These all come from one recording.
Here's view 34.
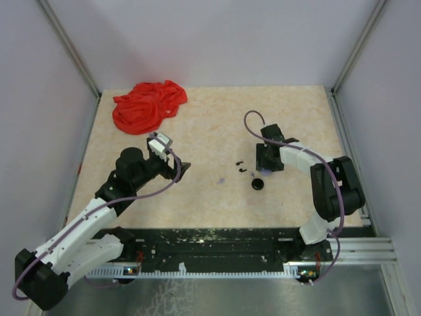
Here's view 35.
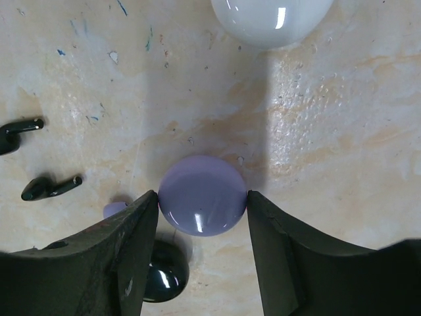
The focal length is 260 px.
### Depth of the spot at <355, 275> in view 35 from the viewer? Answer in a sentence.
Its depth is about 0.048 m.

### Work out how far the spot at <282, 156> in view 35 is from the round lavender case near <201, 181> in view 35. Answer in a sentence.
They're about 0.049 m apart.

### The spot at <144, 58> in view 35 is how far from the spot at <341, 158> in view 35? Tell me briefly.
~0.117 m

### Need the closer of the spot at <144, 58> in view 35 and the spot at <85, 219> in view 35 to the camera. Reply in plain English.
The spot at <144, 58> in view 35, by the look of it.

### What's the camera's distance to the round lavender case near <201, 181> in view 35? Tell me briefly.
0.132 m from the camera.

